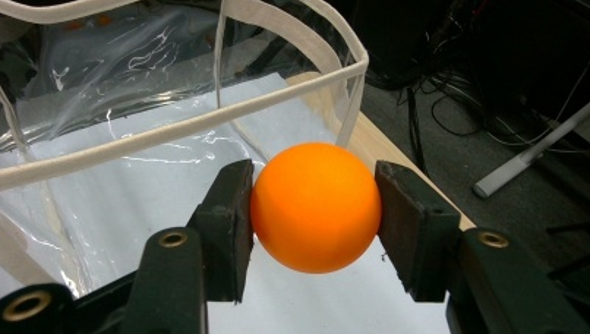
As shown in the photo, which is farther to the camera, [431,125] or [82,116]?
[431,125]

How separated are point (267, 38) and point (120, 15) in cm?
15.6

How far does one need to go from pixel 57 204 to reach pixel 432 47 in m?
1.787

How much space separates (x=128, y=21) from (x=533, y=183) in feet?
5.459

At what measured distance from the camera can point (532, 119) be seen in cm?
162.3

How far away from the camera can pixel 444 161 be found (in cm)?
138.9

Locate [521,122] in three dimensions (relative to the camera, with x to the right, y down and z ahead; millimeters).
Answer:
(1154, -227, 1633)

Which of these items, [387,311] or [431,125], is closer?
[387,311]

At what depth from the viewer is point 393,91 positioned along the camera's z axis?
1623 millimetres

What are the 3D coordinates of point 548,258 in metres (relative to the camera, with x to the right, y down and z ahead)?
(0.934, 0.338, 1.187)

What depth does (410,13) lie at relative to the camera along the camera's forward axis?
4.385 feet

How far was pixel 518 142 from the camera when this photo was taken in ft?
4.978

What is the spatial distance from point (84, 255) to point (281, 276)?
19.7cm

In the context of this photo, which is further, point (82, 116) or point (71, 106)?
point (82, 116)

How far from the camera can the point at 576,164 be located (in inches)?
60.51

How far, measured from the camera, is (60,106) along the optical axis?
306 millimetres

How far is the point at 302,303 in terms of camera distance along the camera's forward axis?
32.2cm

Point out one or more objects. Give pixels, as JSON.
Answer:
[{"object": "orange ball", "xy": [316, 205]}]
